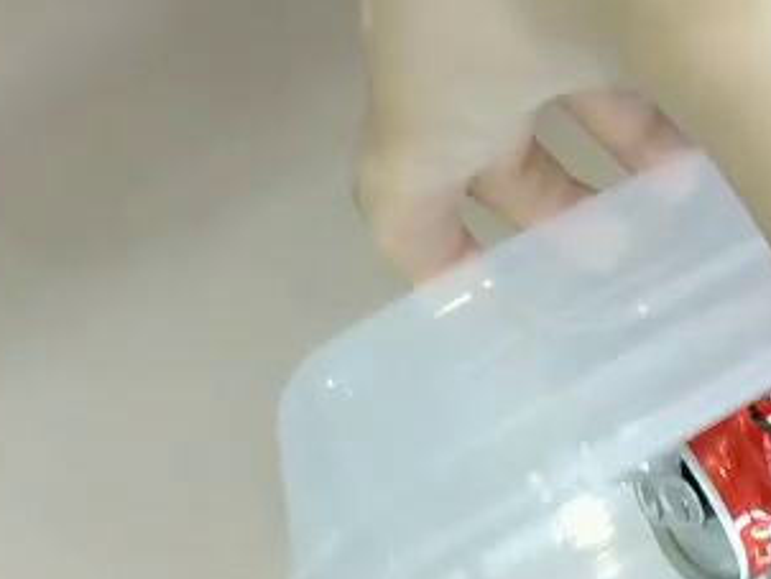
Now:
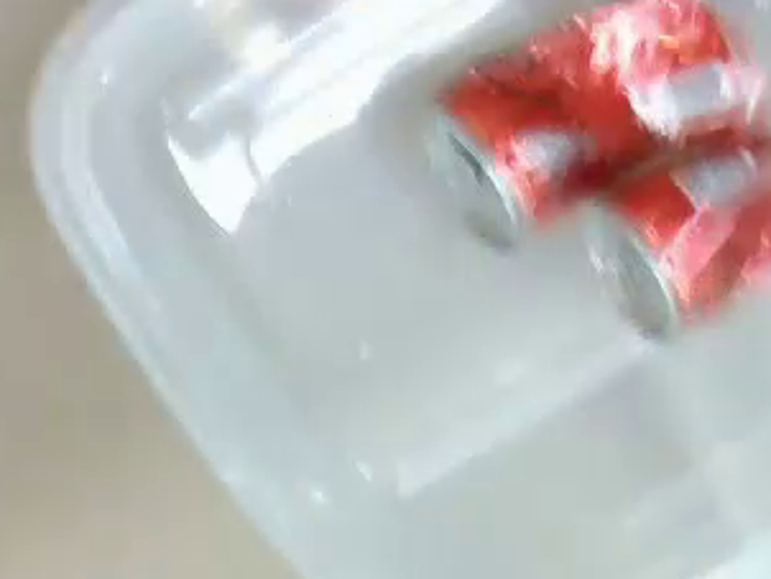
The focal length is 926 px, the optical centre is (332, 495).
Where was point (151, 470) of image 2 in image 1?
[174, 561]
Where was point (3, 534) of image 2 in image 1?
out of view
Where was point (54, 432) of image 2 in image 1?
[72, 517]
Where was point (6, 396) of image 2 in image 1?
[21, 478]
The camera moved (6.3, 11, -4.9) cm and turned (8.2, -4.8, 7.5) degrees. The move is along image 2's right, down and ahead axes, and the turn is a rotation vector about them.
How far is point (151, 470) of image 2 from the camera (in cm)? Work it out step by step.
In image 1: (174, 561)
Lens distortion: small
With the camera's turn undone = (174, 561) rotated by (-8.2, 4.8, -7.5) degrees = (269, 710)
Parallax in y = 710 − 470 = 240 px
Pixels from centre = 710 − 495 = 215 px
Depth = (focal length × move down − pixels from centre × move ahead) / parallax = (926 × 11 − 215 × (-4.9)) / 240 = (10186 − (-1053.5)) / 240 = 11239.5 / 240 = 46.8 cm
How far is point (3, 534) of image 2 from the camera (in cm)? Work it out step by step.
In image 1: out of view, so can't triangulate
Depth by eye ≈ 46.1 cm
